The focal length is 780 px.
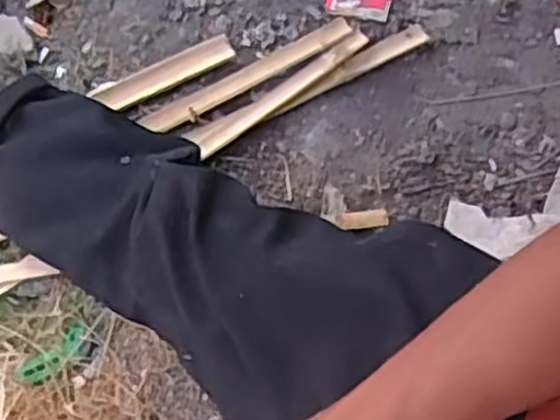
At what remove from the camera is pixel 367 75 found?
894mm

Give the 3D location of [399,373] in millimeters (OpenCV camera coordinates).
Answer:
(58, 79, 377)

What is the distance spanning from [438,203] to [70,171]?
1.257 feet

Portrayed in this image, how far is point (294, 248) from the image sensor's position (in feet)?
1.825

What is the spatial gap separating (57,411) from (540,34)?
2.217 feet

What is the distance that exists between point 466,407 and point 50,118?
0.526 metres

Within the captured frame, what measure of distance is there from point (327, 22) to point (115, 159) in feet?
1.074

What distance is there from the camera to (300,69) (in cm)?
88.9

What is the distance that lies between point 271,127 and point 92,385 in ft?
1.085

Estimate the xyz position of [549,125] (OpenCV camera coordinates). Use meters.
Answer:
(0.305, -0.096, 0.872)

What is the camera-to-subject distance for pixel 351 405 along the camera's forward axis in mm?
376

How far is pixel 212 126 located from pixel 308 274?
381 mm

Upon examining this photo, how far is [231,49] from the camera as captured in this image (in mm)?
902

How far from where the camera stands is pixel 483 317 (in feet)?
1.237

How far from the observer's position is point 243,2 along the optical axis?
954 mm

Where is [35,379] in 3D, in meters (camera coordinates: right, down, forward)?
(-0.237, 0.165, 0.773)

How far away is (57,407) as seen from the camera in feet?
2.455

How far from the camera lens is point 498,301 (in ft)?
1.240
